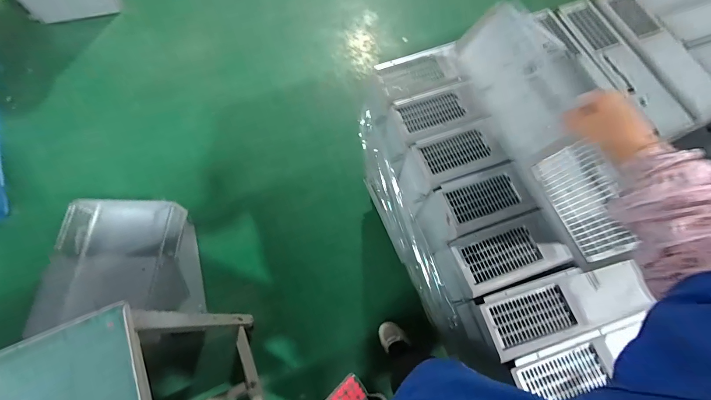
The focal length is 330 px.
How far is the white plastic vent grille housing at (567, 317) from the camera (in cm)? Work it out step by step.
Opposite edges: (488, 332), (640, 274)
Physical size: about 30.2 cm
Size in pixels = sqrt((640 - 488)^2 + (332 - 274)^2) = 163 px
Distance = focal length * physical size / size in pixels = 330 * 30.2 / 163 = 61.1 cm
